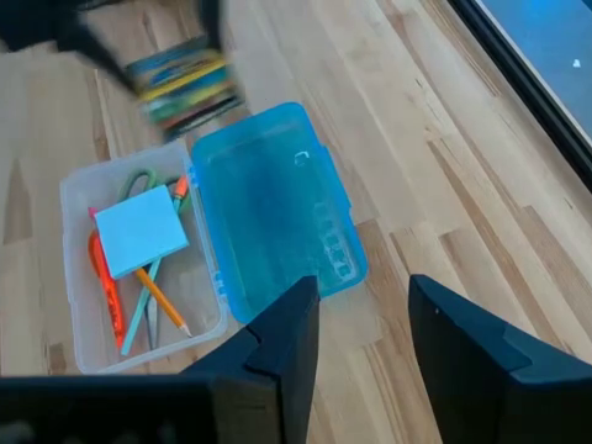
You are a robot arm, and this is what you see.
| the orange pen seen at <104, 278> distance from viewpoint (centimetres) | 42.7 |
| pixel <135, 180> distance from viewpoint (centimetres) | 46.3 |
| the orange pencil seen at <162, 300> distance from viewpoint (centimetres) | 40.3 |
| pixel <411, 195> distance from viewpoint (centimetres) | 44.2 |
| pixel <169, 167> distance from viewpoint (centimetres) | 45.5 |
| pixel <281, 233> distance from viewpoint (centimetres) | 43.4 |
